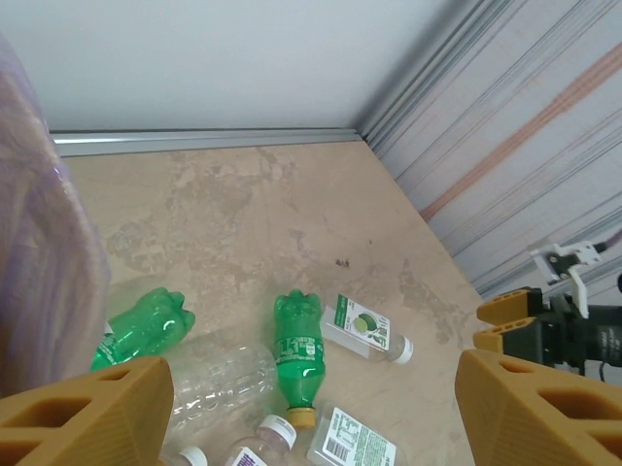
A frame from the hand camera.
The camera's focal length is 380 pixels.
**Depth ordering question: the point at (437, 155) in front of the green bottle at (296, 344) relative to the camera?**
no

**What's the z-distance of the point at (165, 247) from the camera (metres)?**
That's 0.491 m.

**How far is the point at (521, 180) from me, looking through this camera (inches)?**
The depth is 30.8 in.

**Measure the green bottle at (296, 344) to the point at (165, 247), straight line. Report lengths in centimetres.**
I'd say 21.0 cm.

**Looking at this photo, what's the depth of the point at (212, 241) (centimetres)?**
Close to 53.4 cm.

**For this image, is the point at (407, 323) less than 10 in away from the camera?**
no

